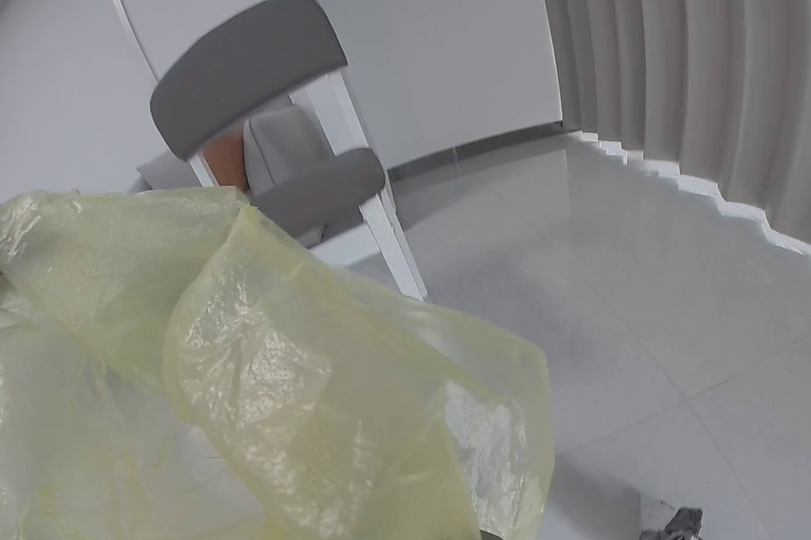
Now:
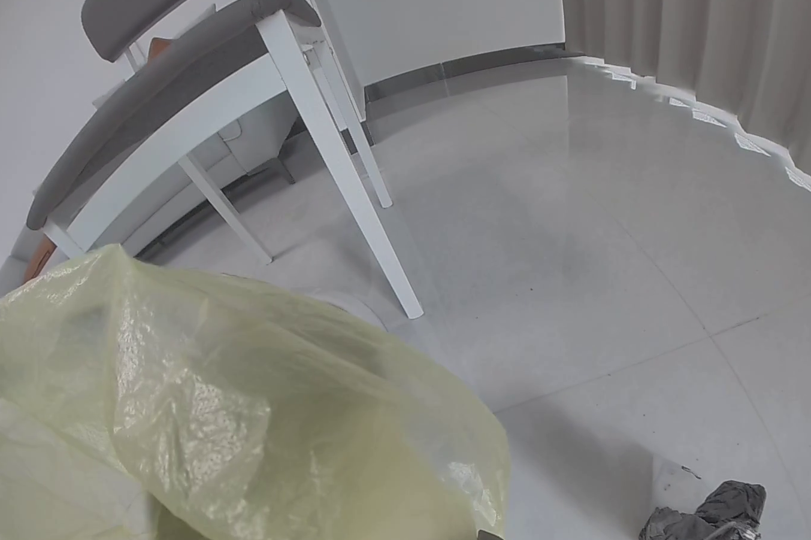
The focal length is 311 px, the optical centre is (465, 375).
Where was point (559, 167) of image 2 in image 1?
[564, 259]
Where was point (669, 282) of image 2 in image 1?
[653, 359]
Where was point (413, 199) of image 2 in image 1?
[445, 290]
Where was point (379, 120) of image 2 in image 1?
[402, 200]
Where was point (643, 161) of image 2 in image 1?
[634, 246]
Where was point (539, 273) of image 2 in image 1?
[551, 358]
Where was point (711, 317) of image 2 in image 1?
[687, 385]
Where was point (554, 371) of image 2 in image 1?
[566, 436]
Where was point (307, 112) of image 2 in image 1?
[393, 264]
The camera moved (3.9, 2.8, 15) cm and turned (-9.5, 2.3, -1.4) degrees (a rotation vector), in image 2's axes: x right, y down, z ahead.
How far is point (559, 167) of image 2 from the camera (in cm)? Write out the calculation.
Same point in image 1: (564, 259)
Lens distortion: too large to triangulate
Depth ≈ 63.4 cm
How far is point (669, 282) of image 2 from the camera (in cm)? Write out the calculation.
Same point in image 1: (653, 359)
Lens distortion: too large to triangulate
Depth ≈ 43.6 cm
